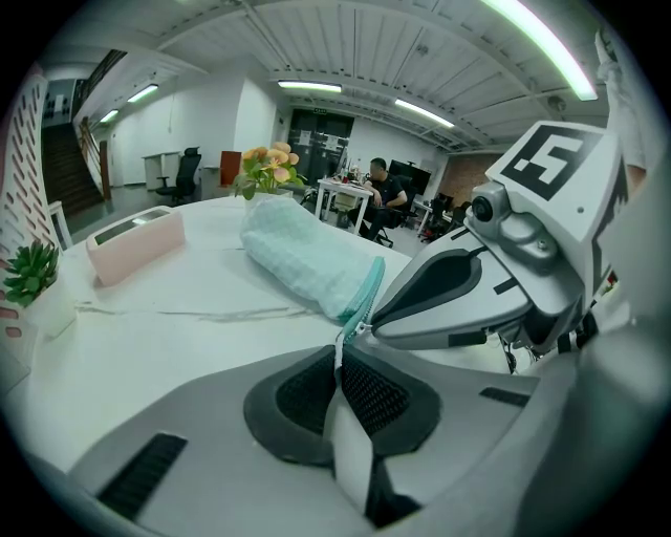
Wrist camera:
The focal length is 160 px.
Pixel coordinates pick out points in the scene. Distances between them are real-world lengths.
range the spot at pixel (395, 317) to the spot at pixel (410, 238):
352.4 centimetres
camera-to-spot at pixel (445, 257) distance:
10.9 centimetres
farther object (the spot at pixel (420, 245) | the spot at pixel (395, 317)):
the spot at pixel (420, 245)
camera-nearest of the spot at pixel (416, 346) and the spot at pixel (450, 173):
the spot at pixel (416, 346)
the spot at pixel (300, 313) vs the spot at pixel (410, 238) nearer:
the spot at pixel (300, 313)
